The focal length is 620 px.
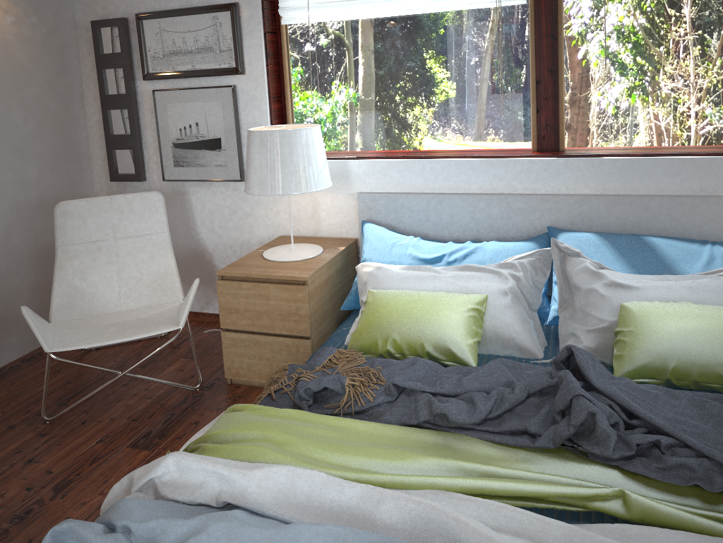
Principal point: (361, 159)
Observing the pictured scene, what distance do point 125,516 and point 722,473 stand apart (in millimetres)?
1287

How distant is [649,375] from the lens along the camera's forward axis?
1887 millimetres

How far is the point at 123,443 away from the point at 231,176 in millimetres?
1373

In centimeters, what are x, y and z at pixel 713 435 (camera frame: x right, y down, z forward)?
(81, 63, 141)

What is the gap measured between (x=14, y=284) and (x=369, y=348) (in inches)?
78.6

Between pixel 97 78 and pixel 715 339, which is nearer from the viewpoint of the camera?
pixel 715 339

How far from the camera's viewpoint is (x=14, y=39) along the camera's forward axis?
10.2 ft

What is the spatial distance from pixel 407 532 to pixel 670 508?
1.81 ft

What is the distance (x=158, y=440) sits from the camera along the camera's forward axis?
2.31 m

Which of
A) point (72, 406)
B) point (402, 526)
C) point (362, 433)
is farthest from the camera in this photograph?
point (72, 406)

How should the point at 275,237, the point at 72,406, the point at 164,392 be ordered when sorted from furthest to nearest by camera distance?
the point at 275,237
the point at 164,392
the point at 72,406

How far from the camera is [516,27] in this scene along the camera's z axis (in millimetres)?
2829

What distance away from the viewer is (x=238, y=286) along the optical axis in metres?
2.61

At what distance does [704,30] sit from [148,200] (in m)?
2.65

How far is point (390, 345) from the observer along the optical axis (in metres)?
2.14

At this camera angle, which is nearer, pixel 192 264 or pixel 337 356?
pixel 337 356

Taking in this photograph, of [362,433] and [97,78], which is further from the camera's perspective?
[97,78]

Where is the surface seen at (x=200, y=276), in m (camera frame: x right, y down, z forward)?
(-0.90, 0.65, 3.44)

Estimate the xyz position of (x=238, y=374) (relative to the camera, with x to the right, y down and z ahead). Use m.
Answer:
(-0.53, 0.93, 2.67)

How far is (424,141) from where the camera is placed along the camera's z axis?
10.0 feet

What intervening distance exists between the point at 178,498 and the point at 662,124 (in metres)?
2.34

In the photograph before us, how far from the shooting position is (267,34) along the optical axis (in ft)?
10.3

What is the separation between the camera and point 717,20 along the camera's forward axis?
2.56m
